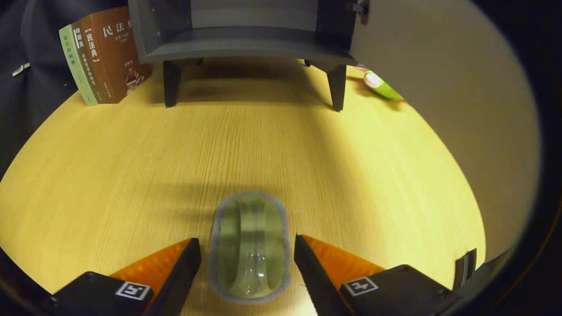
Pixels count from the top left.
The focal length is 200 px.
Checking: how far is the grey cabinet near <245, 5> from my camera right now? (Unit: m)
0.387
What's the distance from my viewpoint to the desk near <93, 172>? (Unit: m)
0.199
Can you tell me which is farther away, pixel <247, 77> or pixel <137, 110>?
pixel <247, 77>
